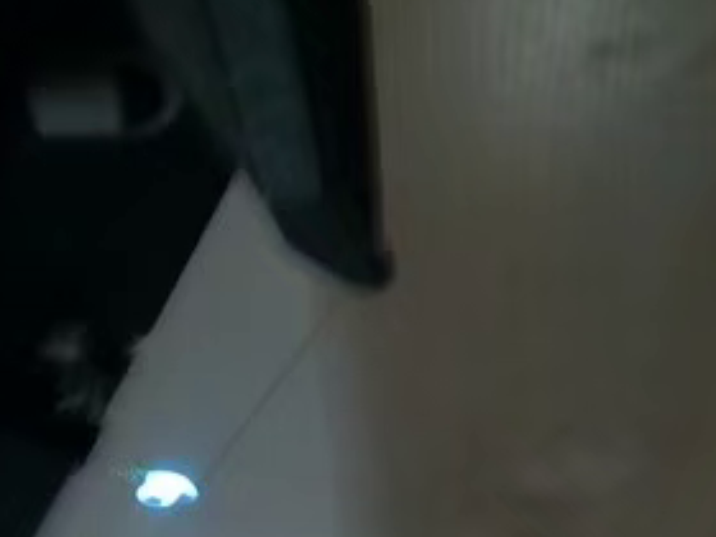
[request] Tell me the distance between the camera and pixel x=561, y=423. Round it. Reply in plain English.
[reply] As far as I can tell, pixel x=561, y=423 is 35 centimetres from the camera.
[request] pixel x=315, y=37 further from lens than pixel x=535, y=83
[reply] No.
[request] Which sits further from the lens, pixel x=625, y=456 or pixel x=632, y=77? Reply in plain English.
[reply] Depth comparison of pixel x=632, y=77 and pixel x=625, y=456: the farther is pixel x=625, y=456.
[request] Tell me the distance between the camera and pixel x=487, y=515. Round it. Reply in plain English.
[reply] In camera coordinates, pixel x=487, y=515 has a depth of 41 centimetres.
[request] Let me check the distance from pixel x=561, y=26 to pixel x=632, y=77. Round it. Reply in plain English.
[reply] The direct distance between pixel x=561, y=26 and pixel x=632, y=77 works out to 2 centimetres.
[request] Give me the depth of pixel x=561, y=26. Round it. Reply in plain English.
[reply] The distance from the camera to pixel x=561, y=26 is 23 centimetres.
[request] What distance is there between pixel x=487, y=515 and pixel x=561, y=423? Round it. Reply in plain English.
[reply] The Euclidean distance from pixel x=487, y=515 to pixel x=561, y=423 measures 8 centimetres.
